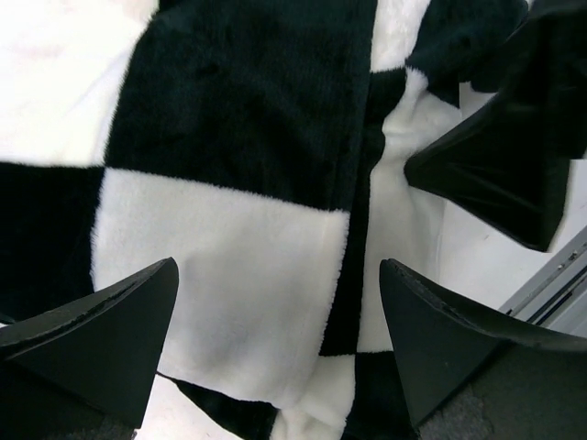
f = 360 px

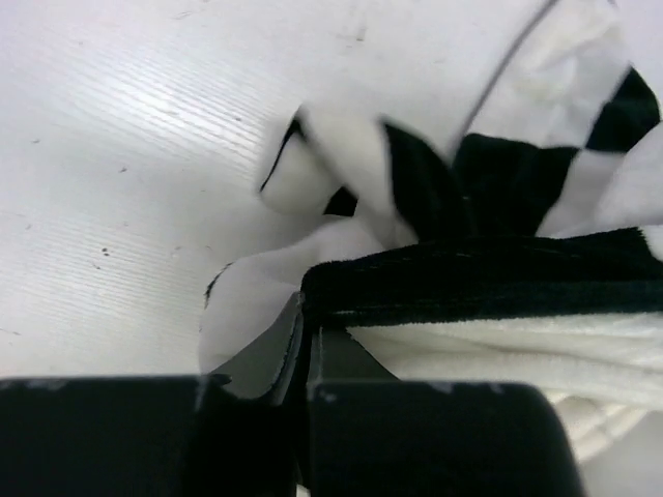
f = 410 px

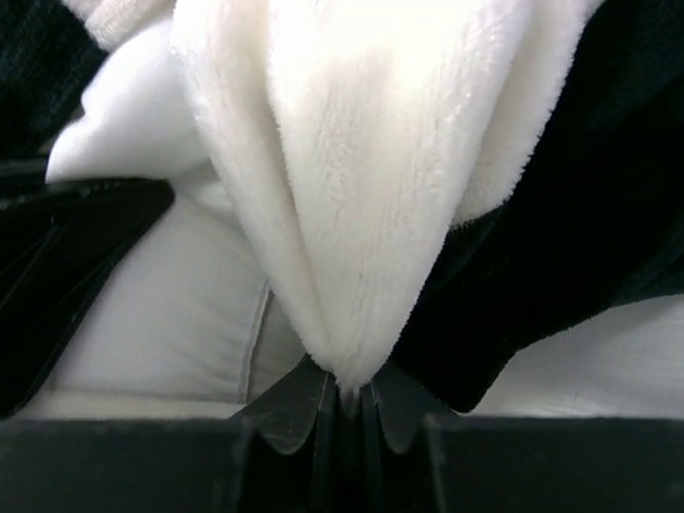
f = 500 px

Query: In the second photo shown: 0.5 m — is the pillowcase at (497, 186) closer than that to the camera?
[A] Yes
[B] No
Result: A
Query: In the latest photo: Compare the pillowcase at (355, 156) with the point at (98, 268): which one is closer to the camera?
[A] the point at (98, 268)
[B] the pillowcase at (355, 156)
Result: B
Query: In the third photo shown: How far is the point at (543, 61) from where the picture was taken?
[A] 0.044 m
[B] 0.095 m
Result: B
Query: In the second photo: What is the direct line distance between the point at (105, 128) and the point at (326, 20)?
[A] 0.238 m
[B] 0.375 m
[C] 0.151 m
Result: C
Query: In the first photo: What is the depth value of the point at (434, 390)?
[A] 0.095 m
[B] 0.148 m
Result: A
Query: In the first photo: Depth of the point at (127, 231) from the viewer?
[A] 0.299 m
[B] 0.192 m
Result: B
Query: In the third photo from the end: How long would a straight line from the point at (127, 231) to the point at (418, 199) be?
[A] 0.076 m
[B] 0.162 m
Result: B
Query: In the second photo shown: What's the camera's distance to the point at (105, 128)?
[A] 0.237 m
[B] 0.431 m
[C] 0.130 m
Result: A
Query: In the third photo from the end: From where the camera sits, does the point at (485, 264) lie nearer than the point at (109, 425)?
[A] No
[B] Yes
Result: A
